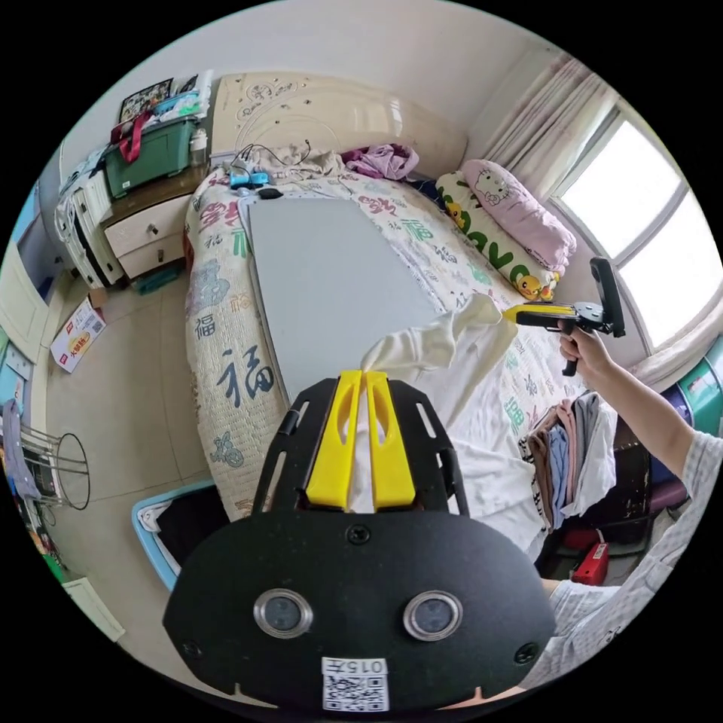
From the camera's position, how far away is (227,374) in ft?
1.135

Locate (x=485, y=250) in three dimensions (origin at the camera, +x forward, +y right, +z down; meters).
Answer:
(0.918, 0.641, -0.635)

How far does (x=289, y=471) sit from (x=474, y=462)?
1.496 ft

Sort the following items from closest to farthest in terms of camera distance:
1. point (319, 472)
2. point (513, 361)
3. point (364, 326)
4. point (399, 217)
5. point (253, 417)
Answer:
1. point (319, 472)
2. point (253, 417)
3. point (364, 326)
4. point (513, 361)
5. point (399, 217)

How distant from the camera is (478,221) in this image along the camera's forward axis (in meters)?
0.900

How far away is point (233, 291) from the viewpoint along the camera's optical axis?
1.342 feet

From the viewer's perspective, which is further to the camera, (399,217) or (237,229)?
(399,217)

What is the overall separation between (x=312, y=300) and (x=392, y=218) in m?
0.615

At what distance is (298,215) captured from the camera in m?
0.573

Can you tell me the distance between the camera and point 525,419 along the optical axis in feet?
1.728

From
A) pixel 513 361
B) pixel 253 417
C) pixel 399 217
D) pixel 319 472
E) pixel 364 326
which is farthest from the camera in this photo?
pixel 399 217

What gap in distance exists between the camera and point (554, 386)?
26.54 inches

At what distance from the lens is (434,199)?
3.433 ft

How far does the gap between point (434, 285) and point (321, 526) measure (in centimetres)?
69.4

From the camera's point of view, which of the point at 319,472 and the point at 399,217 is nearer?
the point at 319,472

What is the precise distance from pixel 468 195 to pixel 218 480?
163.0 cm

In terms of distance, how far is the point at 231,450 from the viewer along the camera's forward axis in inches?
11.91

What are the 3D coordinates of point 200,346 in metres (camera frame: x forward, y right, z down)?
(0.350, -0.338, -0.045)

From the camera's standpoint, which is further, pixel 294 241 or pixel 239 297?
pixel 294 241

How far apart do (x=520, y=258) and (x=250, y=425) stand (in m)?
1.275

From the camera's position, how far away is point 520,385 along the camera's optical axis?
57.6cm

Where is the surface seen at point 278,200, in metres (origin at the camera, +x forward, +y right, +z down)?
(0.585, -0.323, -0.617)

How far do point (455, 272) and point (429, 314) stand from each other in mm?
329
